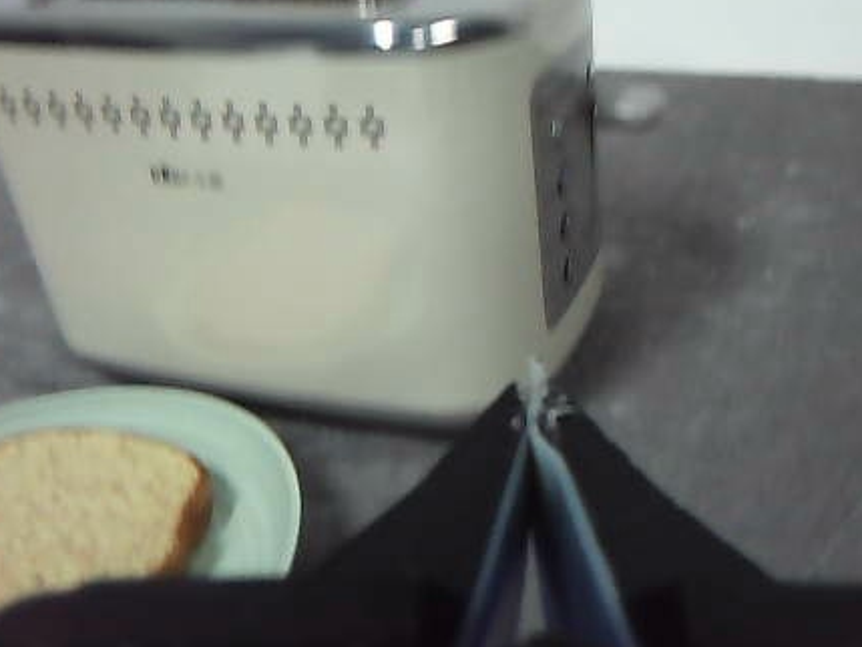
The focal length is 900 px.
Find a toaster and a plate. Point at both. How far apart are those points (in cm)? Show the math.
Toaster: pixel (302, 191), depth: about 32.4 cm
Plate: pixel (252, 535), depth: about 33.0 cm
Difference in the image plane: about 12.6 cm
Depth difference = 33.0 - 32.4 = 0.6 cm
Total distance = sqrt(difference in the image plane^2 + depth difference^2) = sqrt(12.6^2 + 0.6^2) = 12.6 cm
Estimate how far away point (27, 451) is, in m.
0.35
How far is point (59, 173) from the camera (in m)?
0.36
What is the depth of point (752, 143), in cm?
63.9
